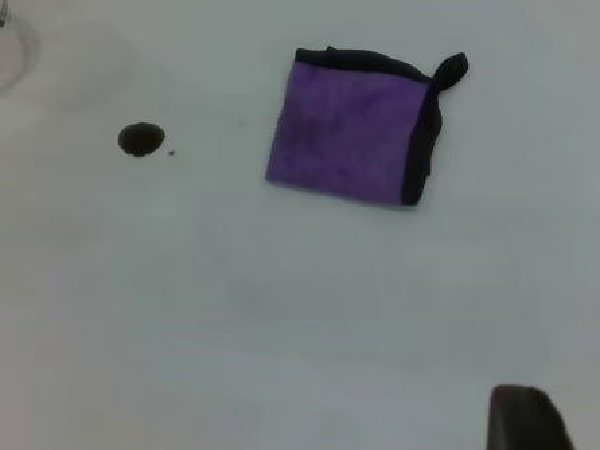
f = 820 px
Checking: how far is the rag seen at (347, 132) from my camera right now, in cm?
about 58.1 cm
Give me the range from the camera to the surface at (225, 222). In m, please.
about 0.558 m
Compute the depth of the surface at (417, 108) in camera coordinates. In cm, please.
about 58.6 cm
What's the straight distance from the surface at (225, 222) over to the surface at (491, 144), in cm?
about 19.6 cm
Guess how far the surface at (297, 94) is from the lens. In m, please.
about 0.602 m
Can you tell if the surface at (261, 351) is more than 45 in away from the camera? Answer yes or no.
no
